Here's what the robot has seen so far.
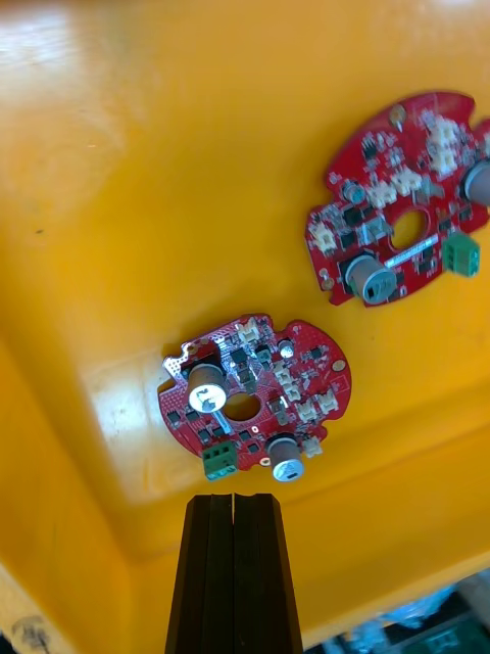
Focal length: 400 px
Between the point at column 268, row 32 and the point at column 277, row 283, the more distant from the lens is the point at column 277, row 283.
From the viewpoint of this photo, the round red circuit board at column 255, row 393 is 19.1cm away.
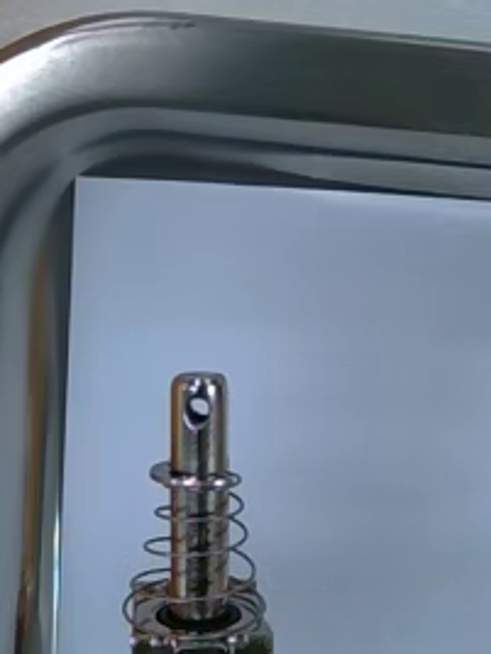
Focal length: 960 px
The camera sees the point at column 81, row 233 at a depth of 15.5cm.
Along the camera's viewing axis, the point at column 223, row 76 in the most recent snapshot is 12.4cm out.
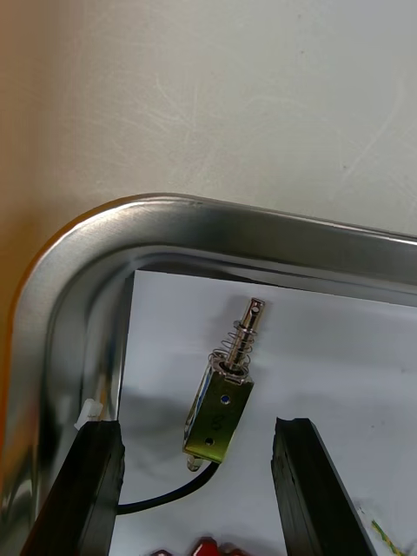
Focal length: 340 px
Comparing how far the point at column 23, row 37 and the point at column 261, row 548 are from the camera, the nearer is the point at column 23, row 37.
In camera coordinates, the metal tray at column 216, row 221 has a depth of 8.1cm.
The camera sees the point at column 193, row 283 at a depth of 11.2cm.
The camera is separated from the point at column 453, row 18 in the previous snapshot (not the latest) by 15.4cm.
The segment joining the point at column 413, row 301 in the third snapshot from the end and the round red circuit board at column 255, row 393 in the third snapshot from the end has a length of 9.4cm.
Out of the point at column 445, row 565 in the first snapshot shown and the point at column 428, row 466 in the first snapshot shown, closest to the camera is the point at column 445, row 565 in the first snapshot shown.
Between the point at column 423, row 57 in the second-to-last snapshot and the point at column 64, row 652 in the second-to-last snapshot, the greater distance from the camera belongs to the point at column 64, row 652 in the second-to-last snapshot.
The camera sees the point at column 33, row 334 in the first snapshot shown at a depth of 16.1cm.
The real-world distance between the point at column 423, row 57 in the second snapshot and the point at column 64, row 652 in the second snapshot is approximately 12.0cm.
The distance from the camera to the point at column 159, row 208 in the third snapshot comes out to 8.0cm.
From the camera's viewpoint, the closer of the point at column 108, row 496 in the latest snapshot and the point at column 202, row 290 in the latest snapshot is the point at column 108, row 496 in the latest snapshot.
